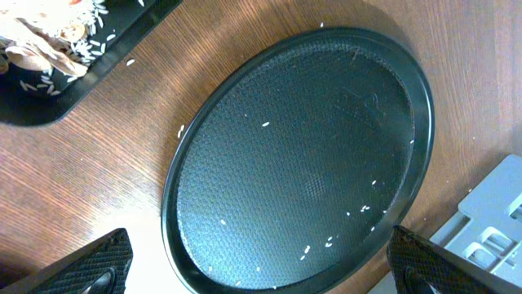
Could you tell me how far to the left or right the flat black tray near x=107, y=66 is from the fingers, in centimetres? left 10.4
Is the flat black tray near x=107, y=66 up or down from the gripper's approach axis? up
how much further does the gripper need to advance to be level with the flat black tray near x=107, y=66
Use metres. 0.113
